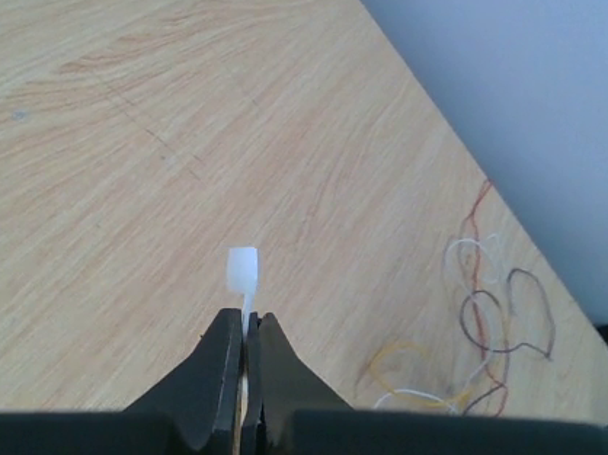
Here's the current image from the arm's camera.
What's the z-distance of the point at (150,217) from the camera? From the viewpoint of this photo, the point at (150,217) is 32.2 cm away.
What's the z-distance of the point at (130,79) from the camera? From the viewpoint of this photo, the point at (130,79) is 35.3 cm away.
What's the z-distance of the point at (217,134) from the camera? From the viewpoint of this photo, the point at (217,134) is 39.0 cm away.
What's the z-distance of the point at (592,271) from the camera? From the viewpoint of this photo, the point at (592,271) is 78.6 cm away.
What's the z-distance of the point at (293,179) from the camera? From the viewpoint of this photo, the point at (293,179) is 43.0 cm away.
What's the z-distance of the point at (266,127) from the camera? From the viewpoint of this photo, the point at (266,127) is 43.3 cm away.
